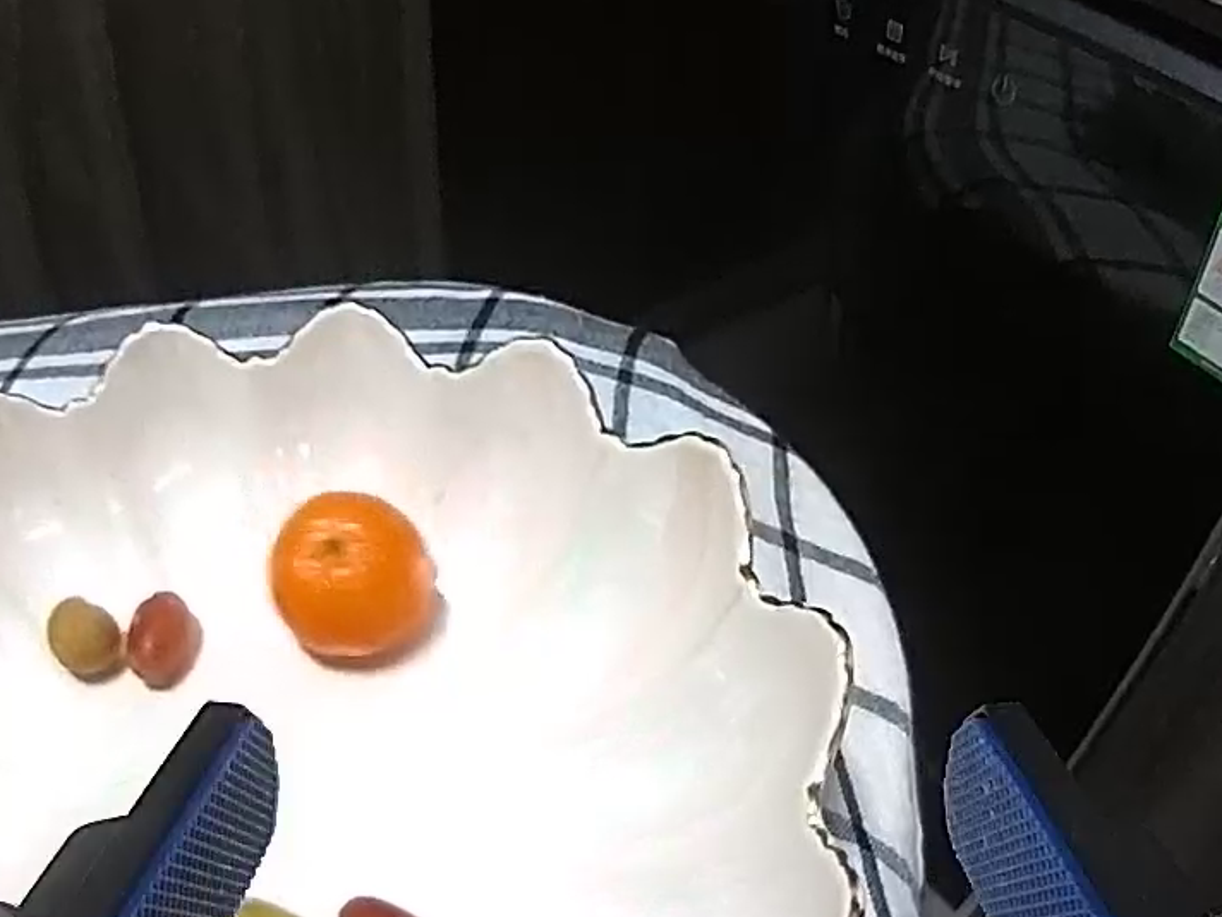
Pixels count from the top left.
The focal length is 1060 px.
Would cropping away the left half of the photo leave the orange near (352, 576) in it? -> no
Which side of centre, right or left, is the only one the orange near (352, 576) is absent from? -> right
